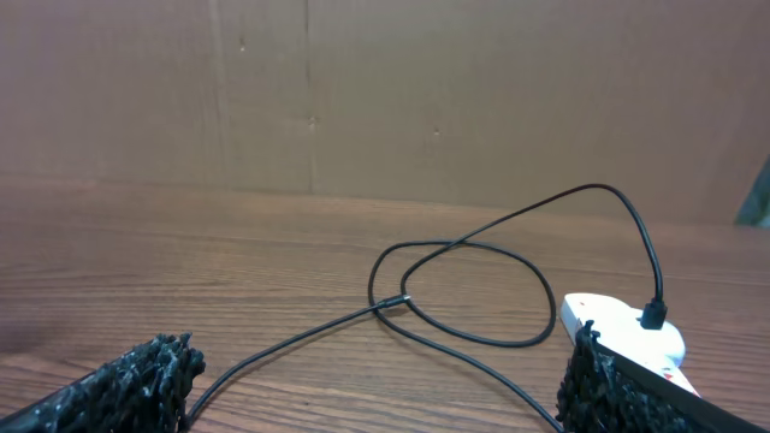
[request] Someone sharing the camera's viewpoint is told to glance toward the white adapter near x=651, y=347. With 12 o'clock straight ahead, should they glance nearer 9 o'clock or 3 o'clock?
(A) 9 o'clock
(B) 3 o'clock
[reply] B
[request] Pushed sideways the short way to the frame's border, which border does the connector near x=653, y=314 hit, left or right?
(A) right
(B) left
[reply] A
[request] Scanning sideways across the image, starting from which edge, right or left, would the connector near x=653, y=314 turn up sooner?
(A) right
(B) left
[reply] A
